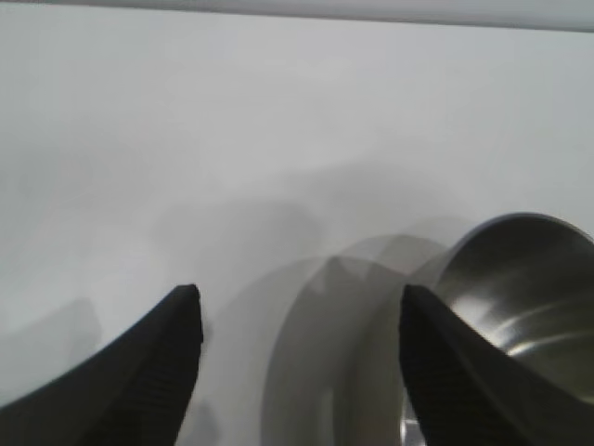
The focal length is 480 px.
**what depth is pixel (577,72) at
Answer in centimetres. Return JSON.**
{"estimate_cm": 58.3}

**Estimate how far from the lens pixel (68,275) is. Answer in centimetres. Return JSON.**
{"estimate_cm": 22.0}

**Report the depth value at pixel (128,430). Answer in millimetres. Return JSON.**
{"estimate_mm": 76}

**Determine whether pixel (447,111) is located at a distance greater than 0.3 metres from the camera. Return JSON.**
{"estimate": true}

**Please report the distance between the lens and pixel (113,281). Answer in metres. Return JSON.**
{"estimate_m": 0.229}

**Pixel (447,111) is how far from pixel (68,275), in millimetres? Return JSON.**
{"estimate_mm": 330}

